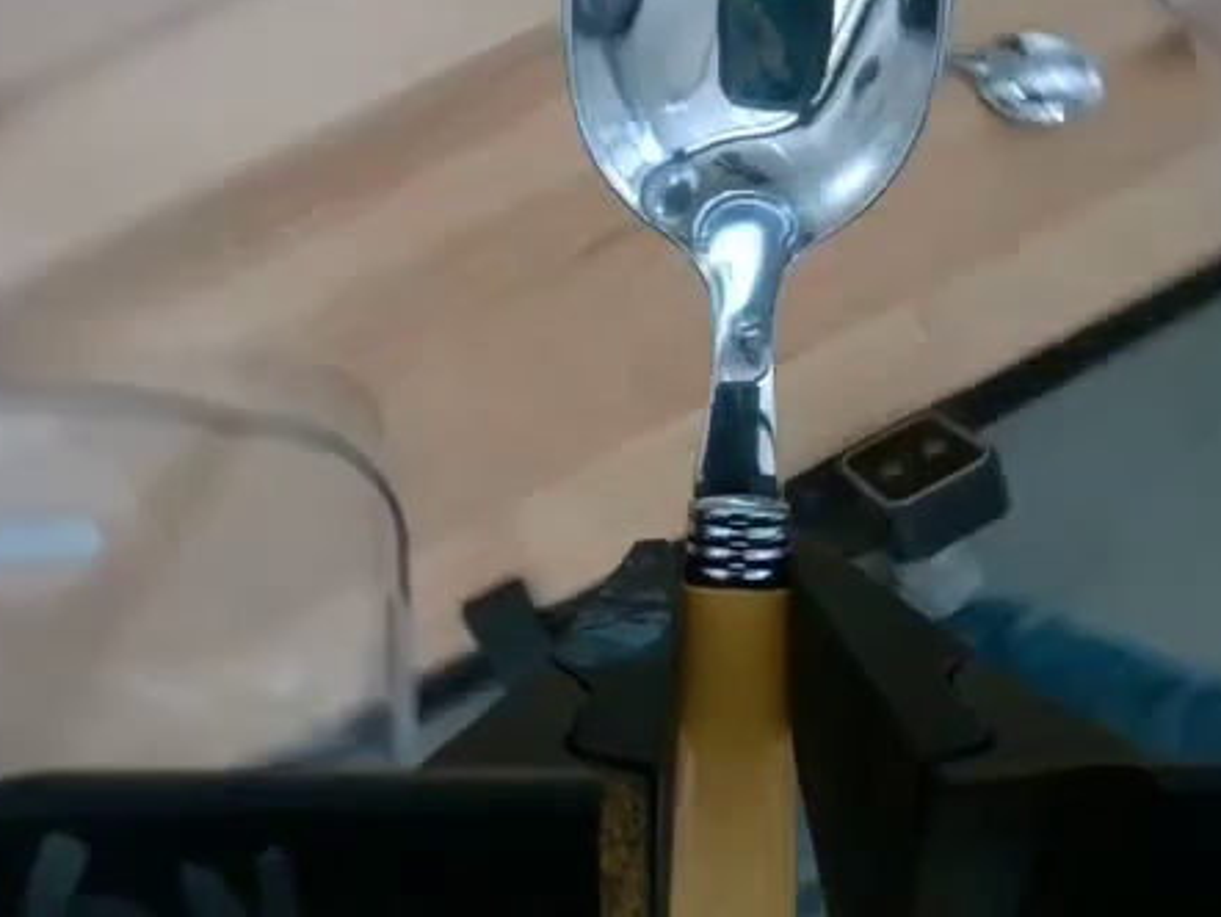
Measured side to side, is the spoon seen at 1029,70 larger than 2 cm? yes
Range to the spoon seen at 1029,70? around 31.4 cm
